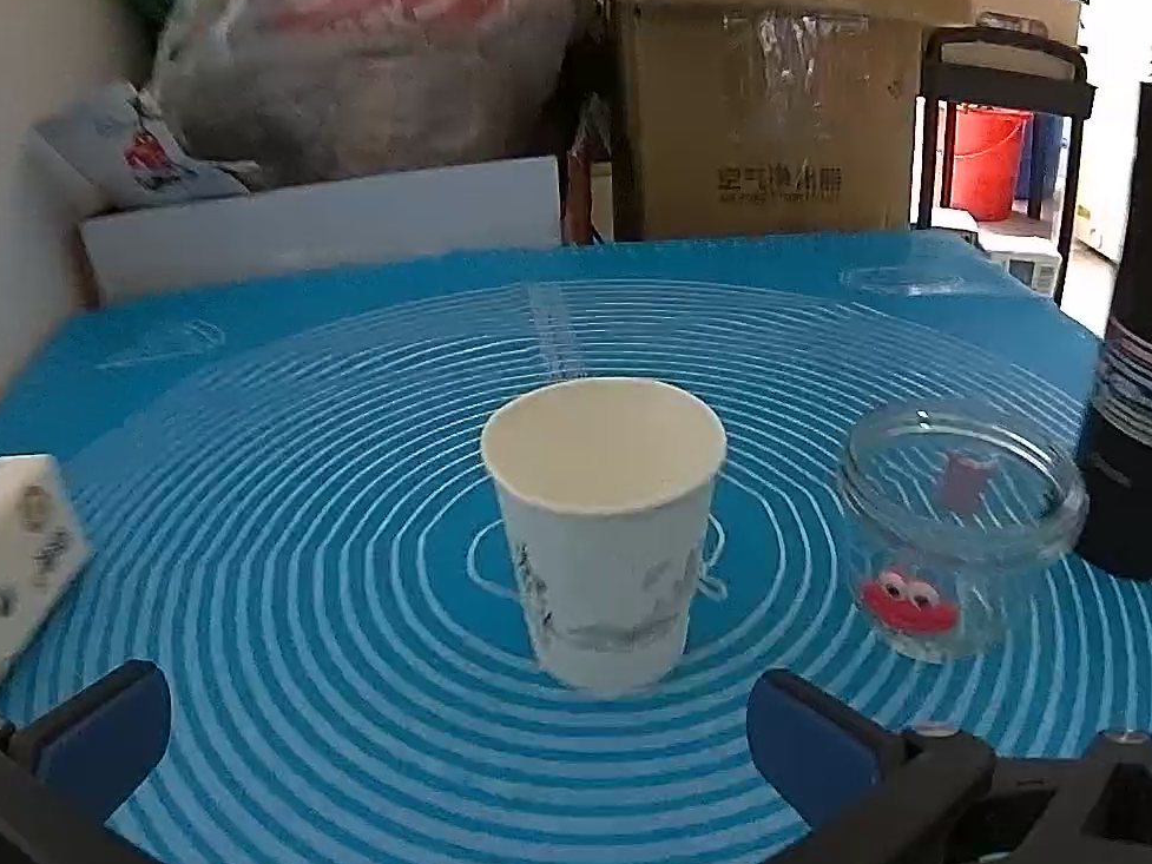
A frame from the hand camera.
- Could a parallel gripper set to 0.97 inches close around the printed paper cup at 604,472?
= Nope.
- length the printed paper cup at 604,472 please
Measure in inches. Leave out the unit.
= 3.6
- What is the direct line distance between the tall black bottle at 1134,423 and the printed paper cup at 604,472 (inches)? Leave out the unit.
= 7.5
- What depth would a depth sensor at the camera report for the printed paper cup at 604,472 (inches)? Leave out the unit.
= 9.9
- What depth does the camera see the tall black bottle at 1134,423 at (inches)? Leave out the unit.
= 9.4
